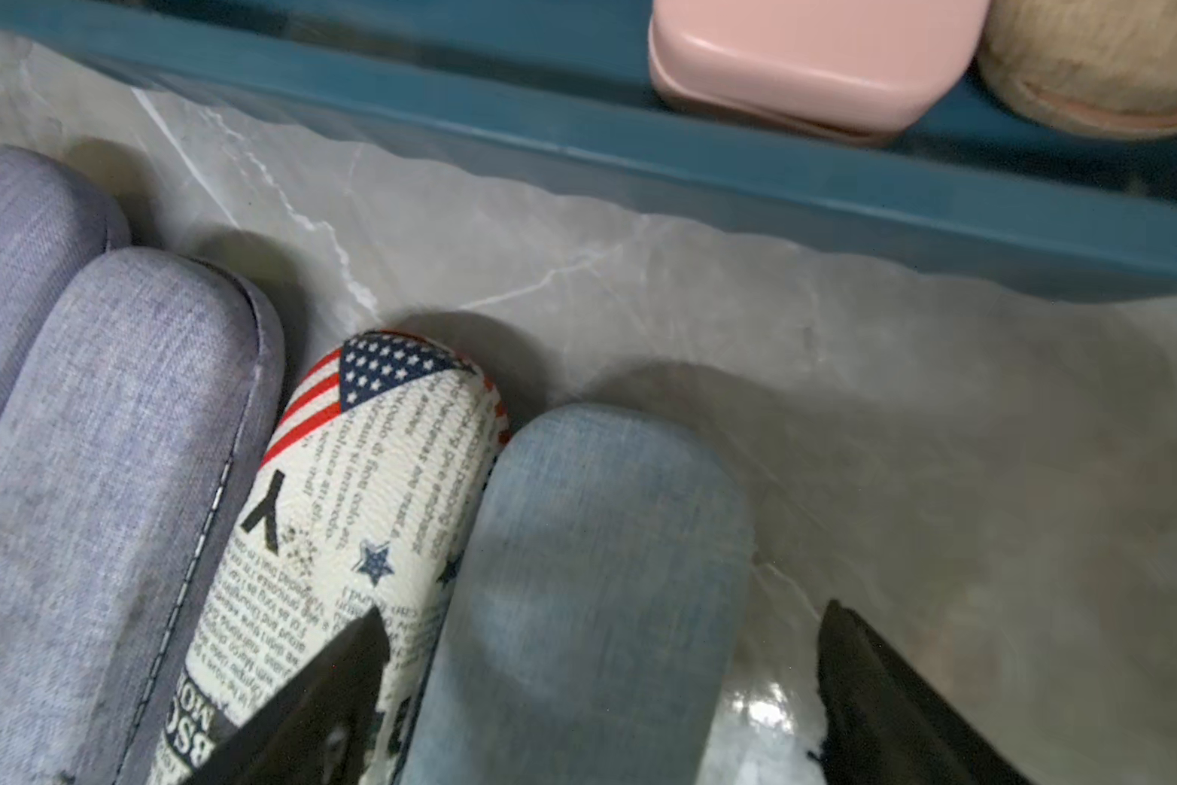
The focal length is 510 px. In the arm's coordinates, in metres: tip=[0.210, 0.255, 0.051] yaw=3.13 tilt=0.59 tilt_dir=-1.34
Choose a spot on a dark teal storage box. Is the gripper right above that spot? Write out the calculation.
Dark teal storage box: at (449, 44)
Going straight down, the gripper lands at: (597, 633)
Offset right in the picture ≈ -0.050 m
Offset up in the picture ≈ 0.144 m
Picture right, in the arm's axes = (cos(yaw), sin(yaw)) = (cos(3.13), sin(3.13)) = (-1.000, 0.012)
Picture up, in the arm's axes = (-sin(yaw), cos(yaw)) = (-0.012, -1.000)
Move = offset right × picture right + offset up × picture up = -0.050 × (-1.000, 0.012) + 0.144 × (-0.012, -1.000) = (0.048, -0.145) m
Target = tip + move = (0.210, 0.255) + (0.048, -0.145) = (0.258, 0.110) m
Distance to move = √(0.048² + (-0.145)²) = 0.153 m
Lined up (within 0.02 m)? 0.153 ≥ 0.02, so no
